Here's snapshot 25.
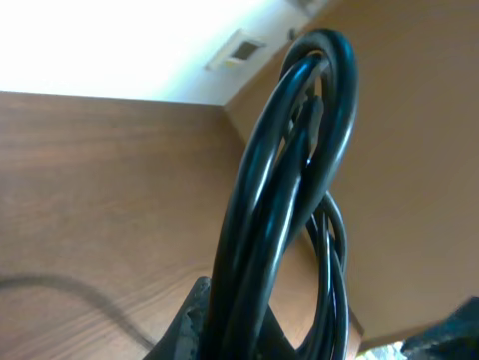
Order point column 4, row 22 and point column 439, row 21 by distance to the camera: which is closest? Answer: point column 4, row 22
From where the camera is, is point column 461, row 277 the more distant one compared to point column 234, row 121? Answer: no
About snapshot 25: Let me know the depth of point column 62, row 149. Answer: 21.5 inches
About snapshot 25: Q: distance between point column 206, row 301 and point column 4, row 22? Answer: 20.9 inches
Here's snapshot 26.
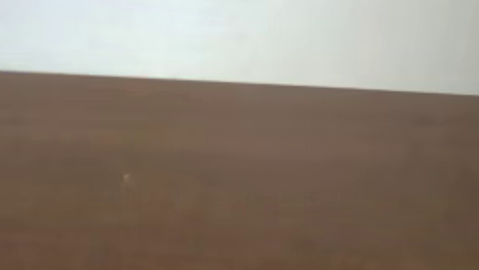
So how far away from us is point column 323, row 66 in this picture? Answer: 24.2 inches
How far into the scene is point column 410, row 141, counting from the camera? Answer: 20.3 inches
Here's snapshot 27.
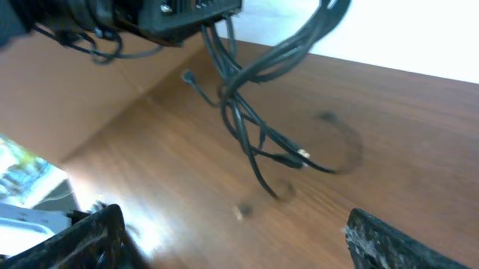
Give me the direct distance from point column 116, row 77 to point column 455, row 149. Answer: 39.1 inches
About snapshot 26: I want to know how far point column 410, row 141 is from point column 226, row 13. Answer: 8.9 inches
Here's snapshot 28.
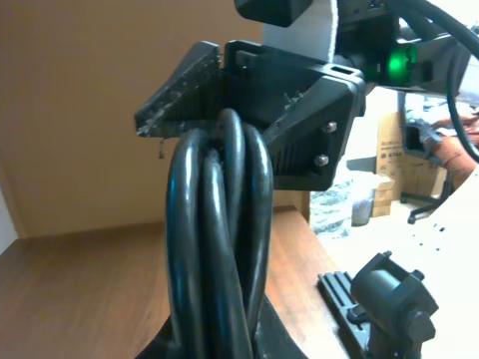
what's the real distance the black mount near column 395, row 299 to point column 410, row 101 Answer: 96.7 inches
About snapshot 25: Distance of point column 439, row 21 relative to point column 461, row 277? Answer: 24.2 inches
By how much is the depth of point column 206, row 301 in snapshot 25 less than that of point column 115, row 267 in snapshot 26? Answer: 11.9 inches
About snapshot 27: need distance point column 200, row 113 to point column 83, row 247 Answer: 28.4 inches
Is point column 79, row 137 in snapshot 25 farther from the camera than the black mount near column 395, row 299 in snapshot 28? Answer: yes
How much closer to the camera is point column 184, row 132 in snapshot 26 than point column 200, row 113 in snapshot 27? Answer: 9.4 inches
